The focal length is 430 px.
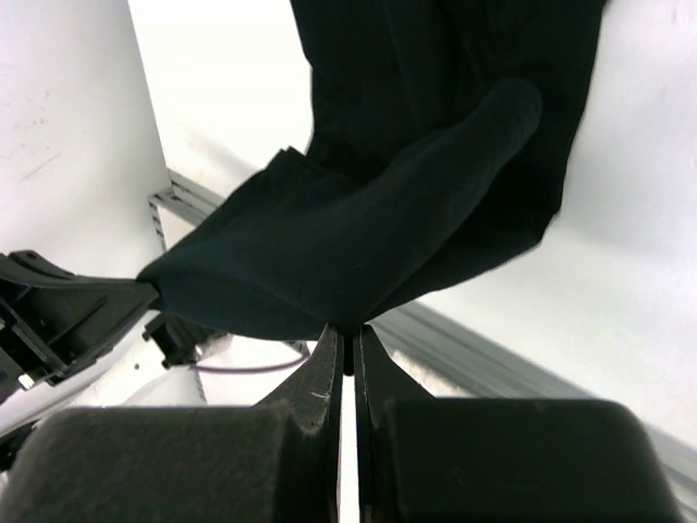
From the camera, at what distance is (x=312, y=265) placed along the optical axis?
0.610 feet

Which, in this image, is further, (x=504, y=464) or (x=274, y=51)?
(x=274, y=51)

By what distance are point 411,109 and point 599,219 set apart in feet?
0.515

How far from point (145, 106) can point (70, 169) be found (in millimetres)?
166

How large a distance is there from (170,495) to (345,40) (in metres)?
0.376

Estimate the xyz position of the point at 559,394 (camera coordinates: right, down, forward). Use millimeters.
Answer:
(188, 118, 373)

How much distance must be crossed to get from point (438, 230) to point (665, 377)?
0.239m

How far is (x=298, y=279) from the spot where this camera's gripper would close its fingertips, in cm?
4.6

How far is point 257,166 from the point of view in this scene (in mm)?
535

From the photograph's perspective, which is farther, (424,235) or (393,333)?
(393,333)

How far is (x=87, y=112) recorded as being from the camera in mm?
711

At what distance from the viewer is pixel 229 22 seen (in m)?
0.459

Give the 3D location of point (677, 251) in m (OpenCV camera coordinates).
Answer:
(0.211, -0.006, 0.267)

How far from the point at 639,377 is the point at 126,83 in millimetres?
828

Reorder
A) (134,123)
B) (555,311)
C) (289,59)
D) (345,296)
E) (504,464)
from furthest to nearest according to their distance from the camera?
(134,123) → (289,59) → (555,311) → (345,296) → (504,464)

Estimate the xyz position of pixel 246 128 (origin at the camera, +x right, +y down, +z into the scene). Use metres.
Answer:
(-0.120, -0.160, 0.518)

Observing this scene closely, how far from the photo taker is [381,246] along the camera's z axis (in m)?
0.179

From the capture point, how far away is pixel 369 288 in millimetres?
168

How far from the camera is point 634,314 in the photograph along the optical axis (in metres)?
0.301

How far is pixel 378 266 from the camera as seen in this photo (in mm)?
174

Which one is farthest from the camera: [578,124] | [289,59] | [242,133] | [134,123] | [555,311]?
[134,123]

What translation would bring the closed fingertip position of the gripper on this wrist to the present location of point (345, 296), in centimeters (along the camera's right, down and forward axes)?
(0.2, -1.0, 1.6)

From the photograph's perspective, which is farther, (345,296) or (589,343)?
(589,343)

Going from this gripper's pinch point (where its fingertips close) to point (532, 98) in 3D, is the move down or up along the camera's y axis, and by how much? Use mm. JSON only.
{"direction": "up", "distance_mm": 119}

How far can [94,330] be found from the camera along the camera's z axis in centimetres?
30.1

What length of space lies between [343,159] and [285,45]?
0.140 m

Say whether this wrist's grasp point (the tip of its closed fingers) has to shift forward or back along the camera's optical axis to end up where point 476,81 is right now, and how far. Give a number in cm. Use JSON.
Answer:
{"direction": "forward", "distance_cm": 14.4}
